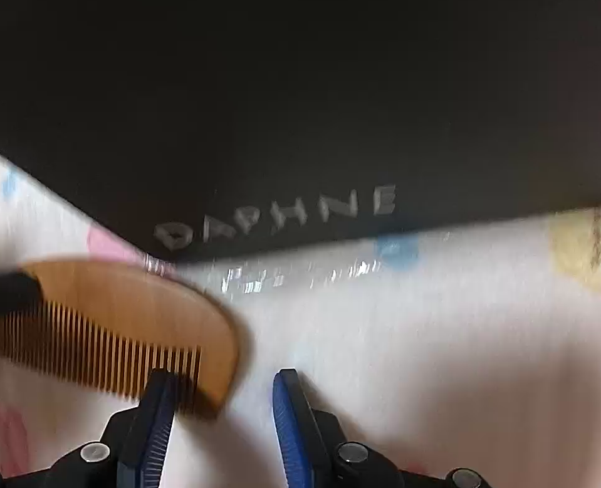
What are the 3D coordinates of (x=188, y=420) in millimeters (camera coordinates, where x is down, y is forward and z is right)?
(54, 106, -33)

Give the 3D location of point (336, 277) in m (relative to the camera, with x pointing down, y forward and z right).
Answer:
(0.009, 0.111, 0.010)

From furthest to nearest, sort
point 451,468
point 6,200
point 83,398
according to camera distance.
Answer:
point 6,200
point 83,398
point 451,468

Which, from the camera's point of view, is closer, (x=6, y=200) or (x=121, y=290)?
(x=121, y=290)

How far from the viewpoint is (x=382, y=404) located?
0.10 metres

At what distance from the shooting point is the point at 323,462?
0.237 ft

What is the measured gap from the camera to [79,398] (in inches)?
4.51

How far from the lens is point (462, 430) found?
0.299ft

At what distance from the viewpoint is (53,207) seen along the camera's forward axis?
0.14 m

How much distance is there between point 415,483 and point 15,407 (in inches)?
6.06

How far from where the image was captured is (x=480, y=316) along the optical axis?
0.10m

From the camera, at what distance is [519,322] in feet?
0.32

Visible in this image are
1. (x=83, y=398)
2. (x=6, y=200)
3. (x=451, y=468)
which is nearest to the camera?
(x=451, y=468)

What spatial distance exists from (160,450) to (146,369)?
0.118 feet

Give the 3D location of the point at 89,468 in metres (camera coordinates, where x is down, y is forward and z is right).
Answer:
(0.044, 0.059, -0.040)

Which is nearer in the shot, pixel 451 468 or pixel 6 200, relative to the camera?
pixel 451 468

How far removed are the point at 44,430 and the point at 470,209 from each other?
166mm

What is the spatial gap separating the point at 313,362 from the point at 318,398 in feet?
0.03

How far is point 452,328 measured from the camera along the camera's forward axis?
0.10m

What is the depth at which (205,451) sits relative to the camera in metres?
0.10

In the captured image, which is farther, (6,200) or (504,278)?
(6,200)

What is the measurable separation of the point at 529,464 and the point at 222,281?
109 millimetres
